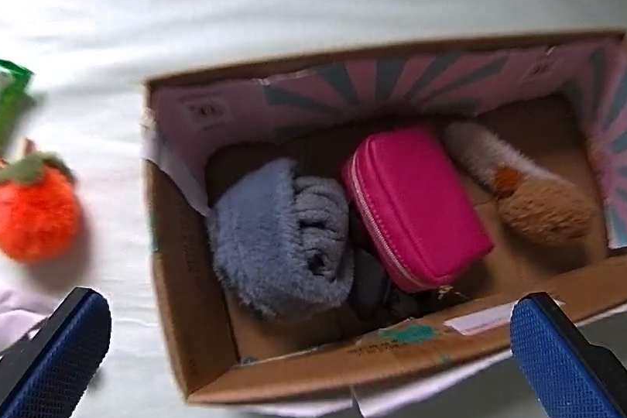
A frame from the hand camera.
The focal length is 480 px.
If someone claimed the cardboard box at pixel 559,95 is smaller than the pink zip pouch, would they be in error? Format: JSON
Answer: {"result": "yes"}
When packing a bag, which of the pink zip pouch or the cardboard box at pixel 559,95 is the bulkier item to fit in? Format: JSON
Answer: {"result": "the cardboard box"}
